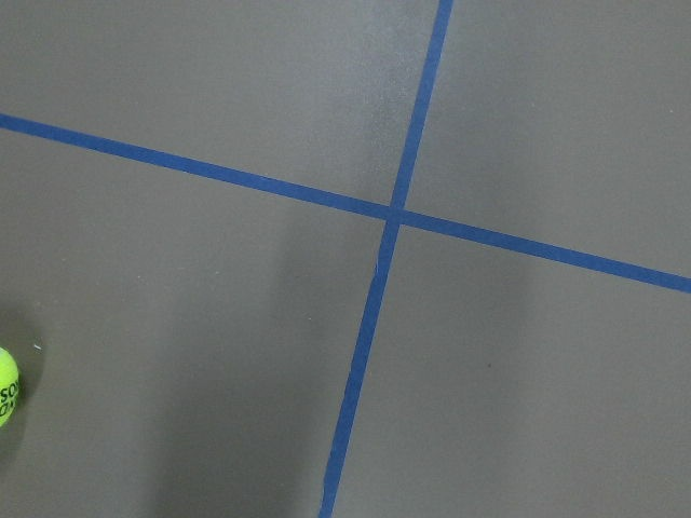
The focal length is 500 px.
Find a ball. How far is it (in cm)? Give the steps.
Location: (8, 366)
Edge pixels: (9, 354), (9, 417)
Size in the image = 417 − 354 = 63 px
Physical size ≈ 3.7 cm
Depth = focal length × physical size ÷ size in the image = 500 × 3.7 ÷ 63 = 29.4 cm
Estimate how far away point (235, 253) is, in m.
0.34
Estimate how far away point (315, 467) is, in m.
0.32
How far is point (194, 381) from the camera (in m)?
0.33
